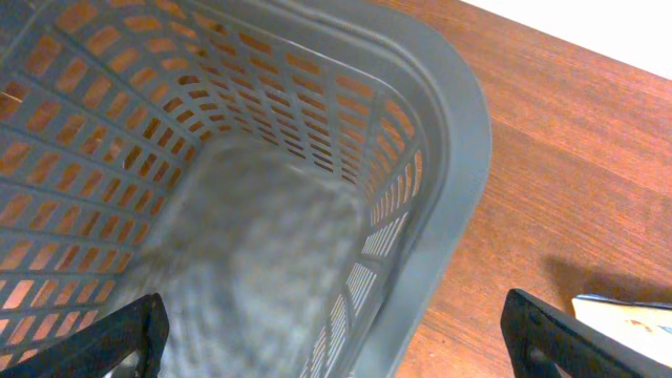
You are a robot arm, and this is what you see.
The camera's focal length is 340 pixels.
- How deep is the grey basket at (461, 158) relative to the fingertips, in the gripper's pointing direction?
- 63 millimeters
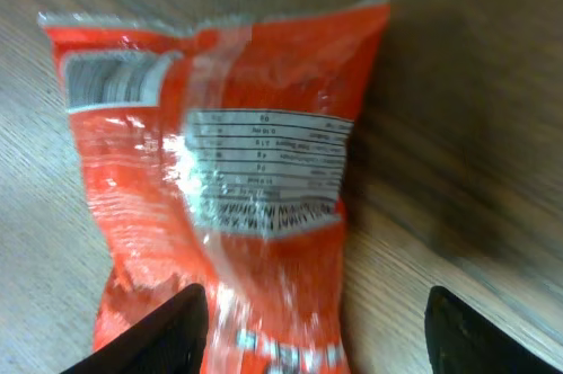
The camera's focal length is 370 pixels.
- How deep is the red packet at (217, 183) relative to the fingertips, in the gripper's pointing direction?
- 6 millimeters
